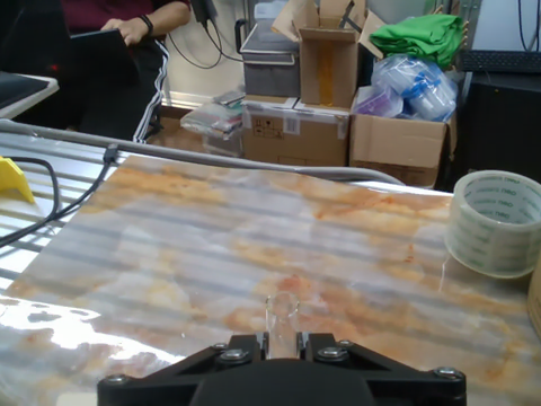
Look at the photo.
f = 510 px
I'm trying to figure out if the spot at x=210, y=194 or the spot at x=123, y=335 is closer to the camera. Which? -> the spot at x=123, y=335
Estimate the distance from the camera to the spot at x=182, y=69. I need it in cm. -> 230.8 cm
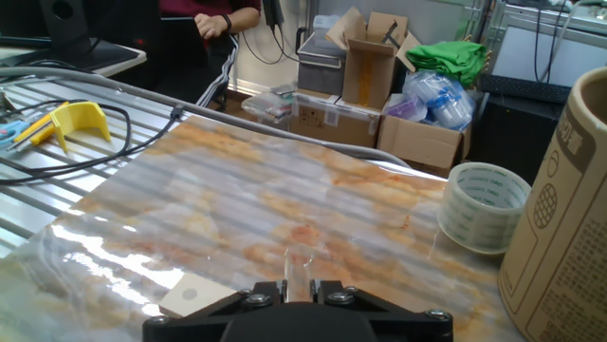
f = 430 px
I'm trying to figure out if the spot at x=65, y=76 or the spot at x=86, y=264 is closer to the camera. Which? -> the spot at x=86, y=264
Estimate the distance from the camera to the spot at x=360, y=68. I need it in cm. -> 167.9 cm
